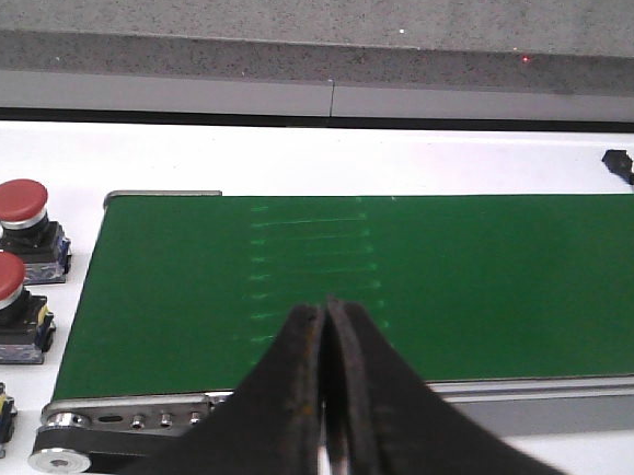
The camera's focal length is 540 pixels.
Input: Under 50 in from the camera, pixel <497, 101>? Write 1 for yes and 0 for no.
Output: 1
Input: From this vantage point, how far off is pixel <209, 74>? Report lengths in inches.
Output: 20.1 in
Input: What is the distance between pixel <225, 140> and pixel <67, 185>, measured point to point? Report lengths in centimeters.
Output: 15.0 cm
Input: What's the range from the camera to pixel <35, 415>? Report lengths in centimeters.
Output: 33.8 cm
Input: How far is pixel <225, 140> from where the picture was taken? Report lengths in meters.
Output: 0.537 m
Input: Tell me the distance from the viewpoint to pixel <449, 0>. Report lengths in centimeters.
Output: 58.1 cm
